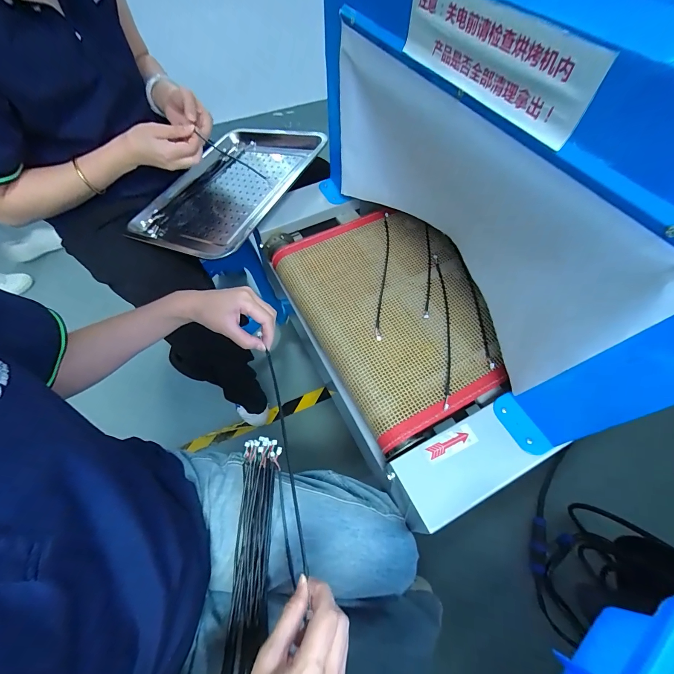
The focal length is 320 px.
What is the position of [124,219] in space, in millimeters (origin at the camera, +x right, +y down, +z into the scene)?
(-425, -234, 638)

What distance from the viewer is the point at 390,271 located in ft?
1.836

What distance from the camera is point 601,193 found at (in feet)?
0.767

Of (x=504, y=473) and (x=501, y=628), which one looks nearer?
(x=504, y=473)

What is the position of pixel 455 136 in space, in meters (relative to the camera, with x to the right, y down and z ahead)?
(0.131, -0.222, 0.353)

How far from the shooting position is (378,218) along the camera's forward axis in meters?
0.620

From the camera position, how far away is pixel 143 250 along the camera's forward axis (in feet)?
2.033

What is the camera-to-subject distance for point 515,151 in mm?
288

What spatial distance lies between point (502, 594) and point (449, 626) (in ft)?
0.488

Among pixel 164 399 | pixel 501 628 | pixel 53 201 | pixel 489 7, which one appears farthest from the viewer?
pixel 164 399

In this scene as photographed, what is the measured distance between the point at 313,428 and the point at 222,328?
67.8cm

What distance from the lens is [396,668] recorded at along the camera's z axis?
38.5 centimetres

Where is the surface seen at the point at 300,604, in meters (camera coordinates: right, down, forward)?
(-0.029, 0.214, 0.255)

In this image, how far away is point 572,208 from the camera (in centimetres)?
26.9

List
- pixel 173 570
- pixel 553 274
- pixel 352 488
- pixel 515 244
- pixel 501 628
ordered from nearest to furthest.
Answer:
pixel 173 570, pixel 553 274, pixel 515 244, pixel 352 488, pixel 501 628

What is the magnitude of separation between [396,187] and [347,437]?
2.294 ft

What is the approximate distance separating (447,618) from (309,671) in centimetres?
77.7

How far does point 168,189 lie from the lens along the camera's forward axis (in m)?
0.678

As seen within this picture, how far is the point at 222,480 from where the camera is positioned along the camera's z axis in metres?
0.450

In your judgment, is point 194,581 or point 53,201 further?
point 53,201

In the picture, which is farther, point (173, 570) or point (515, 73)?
point (173, 570)

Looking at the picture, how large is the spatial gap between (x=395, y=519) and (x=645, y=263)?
394 mm

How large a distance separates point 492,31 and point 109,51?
660 millimetres
